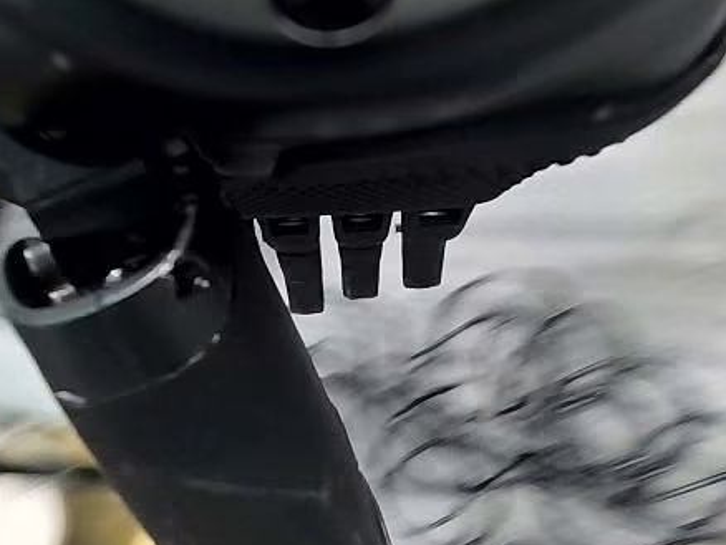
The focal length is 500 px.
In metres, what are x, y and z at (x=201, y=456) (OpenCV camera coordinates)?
(-0.022, 0.025, 0.062)

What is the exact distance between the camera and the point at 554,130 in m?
0.06

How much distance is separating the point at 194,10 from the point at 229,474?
0.178ft

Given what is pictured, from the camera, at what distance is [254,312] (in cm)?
6.4

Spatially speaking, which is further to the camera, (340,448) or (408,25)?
(340,448)

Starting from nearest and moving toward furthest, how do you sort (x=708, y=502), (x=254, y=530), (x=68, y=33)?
(x=68, y=33) → (x=254, y=530) → (x=708, y=502)

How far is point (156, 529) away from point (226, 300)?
3.8cm

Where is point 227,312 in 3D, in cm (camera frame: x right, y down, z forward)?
(-1.7, 0.5, 6.0)

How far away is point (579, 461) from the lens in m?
0.46

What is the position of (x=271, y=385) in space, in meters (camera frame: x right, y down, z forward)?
(-0.013, 0.015, 0.066)

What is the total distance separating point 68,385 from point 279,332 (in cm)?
2.8

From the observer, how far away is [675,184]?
54.3cm

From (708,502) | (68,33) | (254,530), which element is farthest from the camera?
(708,502)

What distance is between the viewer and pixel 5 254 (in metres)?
0.06

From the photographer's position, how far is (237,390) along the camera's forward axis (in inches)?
2.45

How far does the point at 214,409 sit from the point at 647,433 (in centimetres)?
49.3

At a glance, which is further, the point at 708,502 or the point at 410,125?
the point at 708,502

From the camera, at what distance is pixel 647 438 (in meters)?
0.46

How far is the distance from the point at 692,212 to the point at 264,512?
0.57 metres

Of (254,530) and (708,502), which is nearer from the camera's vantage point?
(254,530)

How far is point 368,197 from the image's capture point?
0.07 metres

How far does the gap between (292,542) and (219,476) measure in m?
0.02

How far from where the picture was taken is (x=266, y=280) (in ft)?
0.22
